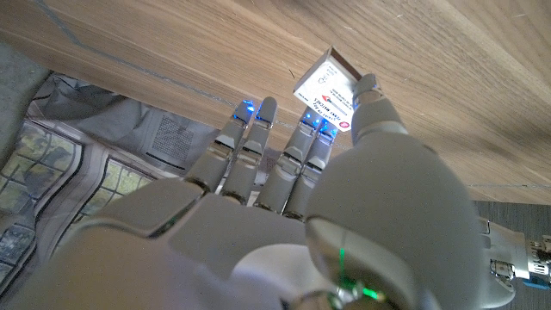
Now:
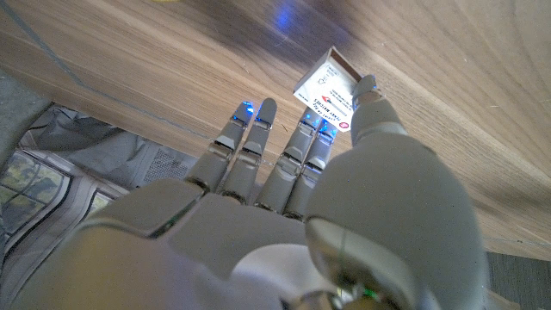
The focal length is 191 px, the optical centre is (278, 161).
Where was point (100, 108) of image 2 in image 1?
[100, 71]
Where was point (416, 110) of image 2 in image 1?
[433, 32]
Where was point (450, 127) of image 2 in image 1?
[469, 51]
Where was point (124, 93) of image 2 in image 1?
[123, 49]
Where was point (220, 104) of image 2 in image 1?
[226, 51]
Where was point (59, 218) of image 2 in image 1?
[78, 184]
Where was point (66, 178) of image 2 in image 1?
[78, 146]
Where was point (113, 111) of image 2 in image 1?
[113, 74]
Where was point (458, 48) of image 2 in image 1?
out of view
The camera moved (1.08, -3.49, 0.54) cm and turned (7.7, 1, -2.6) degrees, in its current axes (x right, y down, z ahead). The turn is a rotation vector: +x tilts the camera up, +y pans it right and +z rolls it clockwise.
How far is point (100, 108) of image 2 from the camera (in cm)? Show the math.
Match in image 1: (100, 71)
Lens distortion: small, but non-square pixels can throw off triangulation
Estimated depth ~ 48.4 cm
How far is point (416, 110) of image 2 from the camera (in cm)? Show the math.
Match in image 1: (433, 32)
Lens distortion: small, but non-square pixels can throw off triangulation
Estimated depth ~ 19.7 cm
